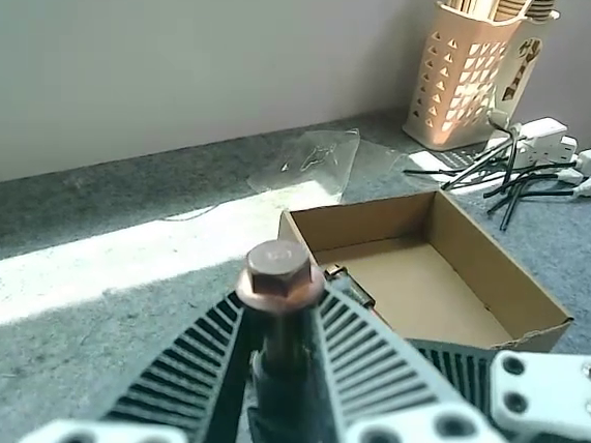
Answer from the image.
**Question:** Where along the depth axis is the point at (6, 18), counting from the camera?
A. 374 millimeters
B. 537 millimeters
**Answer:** A. 374 millimeters

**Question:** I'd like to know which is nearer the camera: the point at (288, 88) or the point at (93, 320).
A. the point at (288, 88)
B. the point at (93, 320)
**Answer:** B. the point at (93, 320)

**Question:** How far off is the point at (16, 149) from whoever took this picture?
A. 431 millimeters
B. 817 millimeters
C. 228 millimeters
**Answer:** A. 431 millimeters

